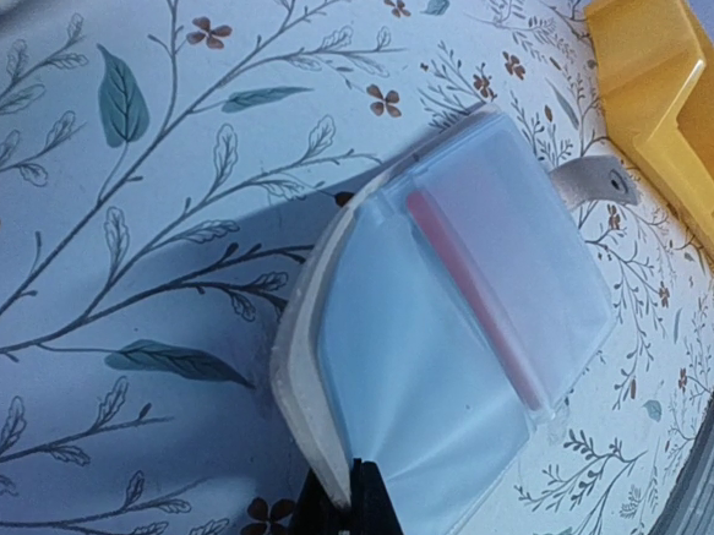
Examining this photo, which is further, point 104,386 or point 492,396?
point 492,396

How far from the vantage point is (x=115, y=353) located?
0.273 feet

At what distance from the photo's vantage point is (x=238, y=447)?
92mm

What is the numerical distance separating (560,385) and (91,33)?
7.82 inches

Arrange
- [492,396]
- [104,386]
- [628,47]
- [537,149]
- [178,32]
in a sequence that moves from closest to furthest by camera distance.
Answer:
[104,386]
[178,32]
[492,396]
[537,149]
[628,47]

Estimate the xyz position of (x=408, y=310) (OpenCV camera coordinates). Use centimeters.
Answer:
(1.5, 1.2, 11.8)

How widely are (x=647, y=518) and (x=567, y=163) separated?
0.680 feet

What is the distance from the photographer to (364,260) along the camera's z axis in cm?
11.4

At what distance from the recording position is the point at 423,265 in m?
0.12

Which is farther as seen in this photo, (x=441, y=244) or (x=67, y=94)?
(x=441, y=244)

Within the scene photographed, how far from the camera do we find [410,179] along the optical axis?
0.13m

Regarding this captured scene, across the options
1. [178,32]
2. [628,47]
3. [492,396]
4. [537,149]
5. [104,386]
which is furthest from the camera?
[628,47]

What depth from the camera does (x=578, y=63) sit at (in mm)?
223

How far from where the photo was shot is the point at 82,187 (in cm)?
8.6

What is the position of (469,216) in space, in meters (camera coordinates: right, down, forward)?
(0.037, -0.017, 0.134)

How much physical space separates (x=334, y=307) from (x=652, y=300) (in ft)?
0.67

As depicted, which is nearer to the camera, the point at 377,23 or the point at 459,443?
the point at 459,443

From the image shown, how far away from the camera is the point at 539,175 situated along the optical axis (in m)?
0.15

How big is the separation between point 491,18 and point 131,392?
224mm

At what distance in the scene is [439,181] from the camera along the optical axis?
0.431 feet

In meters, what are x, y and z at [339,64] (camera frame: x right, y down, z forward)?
(-0.005, -0.069, 0.130)

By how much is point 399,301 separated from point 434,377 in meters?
0.03

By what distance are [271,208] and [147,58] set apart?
5.9 centimetres
